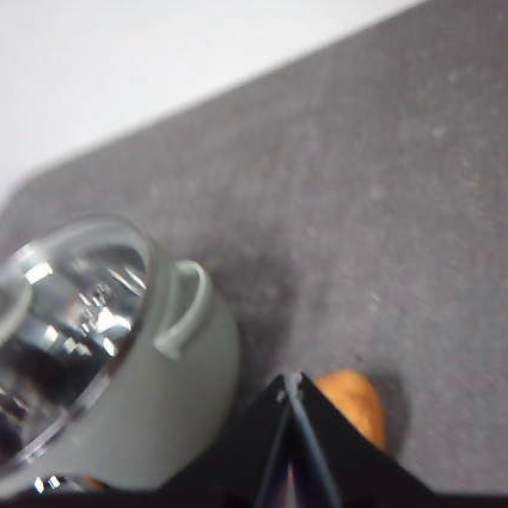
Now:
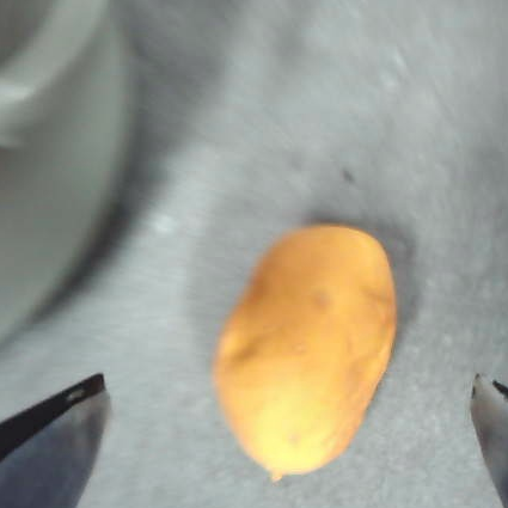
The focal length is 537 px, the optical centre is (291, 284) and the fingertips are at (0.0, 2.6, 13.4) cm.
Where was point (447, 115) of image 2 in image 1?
[405, 313]
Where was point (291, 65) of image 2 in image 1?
[321, 314]
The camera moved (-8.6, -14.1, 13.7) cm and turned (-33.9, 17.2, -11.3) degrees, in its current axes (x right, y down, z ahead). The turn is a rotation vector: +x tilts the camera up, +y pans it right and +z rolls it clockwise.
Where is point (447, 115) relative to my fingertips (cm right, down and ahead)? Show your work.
In image 1: (405, 313)
Lens distortion: small
With the camera's turn undone = (405, 313) rotated by (33.9, -17.2, 11.3) degrees = (269, -24)
Parallax in x = 269 - 447 = -178 px
Pixels from centre = 269 - 291 = -22 px
Depth = (focal length * move right - pixels from centre * move ahead) / parallax = (537 * (-8.6) - (-22) * 13.7) / (-178) = (-4618.2 - (-301.4)) / (-178) = -4316.8 / (-178) = 24.3 cm
Right of the camera = (x - centre x) * depth / focal length = (447 - 291) * 24.3 / 537 = 7.1 cm
Down from the camera = (y - centre y) * depth / focal length = (115 - 284) * 24.3 / 537 = -7.6 cm
From the fingertips = (right, down, depth) - fingertips = (7.1, -7.6, 24.3) - (0.0, 2.6, 13.4) = (7.1, -10.2, 10.9) cm
Between the fingers? no
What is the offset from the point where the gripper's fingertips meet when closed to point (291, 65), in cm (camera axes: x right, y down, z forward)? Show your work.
In image 1: (321, 314)
Lens distortion: small
With the camera's turn undone = (321, 314) rotated by (33.9, -17.2, 11.3) degrees = (173, -52)
Parallax in x = 173 - 291 = -118 px
Pixels from centre = 173 - 291 = -118 px
Depth = (focal length * move right - pixels from centre * move ahead) / parallax = (537 * (-8.6) - (-118) * 13.7) / (-118) = (-4618.2 - (-1616.6)) / (-118) = -3001.6 / (-118) = 25.4 cm
Right of the camera = (x - centre x) * depth / focal length = (291 - 291) * 25.4 / 537 = 0.0 cm
Down from the camera = (y - centre y) * depth / focal length = (65 - 284) * 25.4 / 537 = -10.4 cm
From the fingertips = (right, down, depth) - fingertips = (0.0, -10.4, 25.4) - (0.0, 2.6, 13.4) = (0.0, -13.0, 12.0) cm
Between the fingers? no
